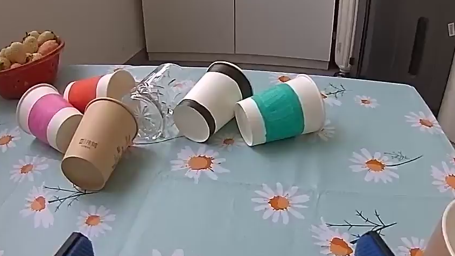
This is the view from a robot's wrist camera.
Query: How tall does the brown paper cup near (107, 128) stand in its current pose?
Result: 6 cm
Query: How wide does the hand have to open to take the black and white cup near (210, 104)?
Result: 6 cm
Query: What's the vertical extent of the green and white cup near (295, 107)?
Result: 7 cm
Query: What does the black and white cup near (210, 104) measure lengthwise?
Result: 11 cm
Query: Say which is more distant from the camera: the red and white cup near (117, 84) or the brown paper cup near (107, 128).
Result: the red and white cup
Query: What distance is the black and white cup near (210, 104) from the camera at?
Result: 39 cm
